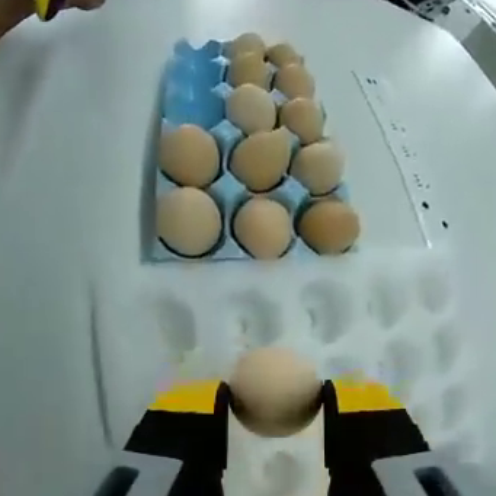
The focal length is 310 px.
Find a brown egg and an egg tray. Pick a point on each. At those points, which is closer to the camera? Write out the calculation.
Brown egg: at (328, 224), depth: about 21.1 cm
Egg tray: at (195, 90), depth: about 24.1 cm
Depths: 21.1 < 24.1
Answer: brown egg
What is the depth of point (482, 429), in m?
0.201
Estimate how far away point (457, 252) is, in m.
0.309
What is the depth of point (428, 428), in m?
0.188
